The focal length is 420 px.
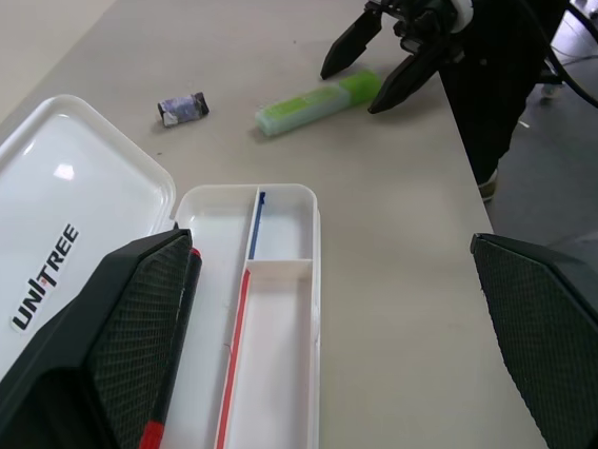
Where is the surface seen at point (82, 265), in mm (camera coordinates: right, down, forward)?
(-91, 17, 174)

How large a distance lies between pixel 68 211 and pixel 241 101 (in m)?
0.213

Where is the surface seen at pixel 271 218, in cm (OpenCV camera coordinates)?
(-1.7, -0.4, 26.1)

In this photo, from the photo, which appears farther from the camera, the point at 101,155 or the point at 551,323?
the point at 101,155

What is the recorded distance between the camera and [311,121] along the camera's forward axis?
333 millimetres

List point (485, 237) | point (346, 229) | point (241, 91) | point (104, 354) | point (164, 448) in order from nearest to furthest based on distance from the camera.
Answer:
1. point (104, 354)
2. point (485, 237)
3. point (164, 448)
4. point (346, 229)
5. point (241, 91)

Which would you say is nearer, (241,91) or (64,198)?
(64,198)

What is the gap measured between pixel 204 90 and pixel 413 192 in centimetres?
21.5

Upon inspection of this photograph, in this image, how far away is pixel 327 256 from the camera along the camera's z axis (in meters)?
0.242

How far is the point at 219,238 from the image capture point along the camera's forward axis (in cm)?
25.1

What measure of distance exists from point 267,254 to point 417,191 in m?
0.110

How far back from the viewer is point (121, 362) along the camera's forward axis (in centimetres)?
6.6

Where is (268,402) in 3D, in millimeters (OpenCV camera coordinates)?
(-13, 79, 185)

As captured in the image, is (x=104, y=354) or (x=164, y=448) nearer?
(x=104, y=354)

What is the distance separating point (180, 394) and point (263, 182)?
0.482ft

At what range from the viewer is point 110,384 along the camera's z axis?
63mm

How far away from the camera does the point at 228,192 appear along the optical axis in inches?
10.43

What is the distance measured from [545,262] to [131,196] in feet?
0.627

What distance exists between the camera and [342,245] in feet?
0.811

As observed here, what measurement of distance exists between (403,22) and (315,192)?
14.7 centimetres

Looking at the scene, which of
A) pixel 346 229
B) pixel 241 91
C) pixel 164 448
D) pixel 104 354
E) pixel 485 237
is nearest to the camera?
pixel 104 354

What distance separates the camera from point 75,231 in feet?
0.581

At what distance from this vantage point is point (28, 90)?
1.294ft
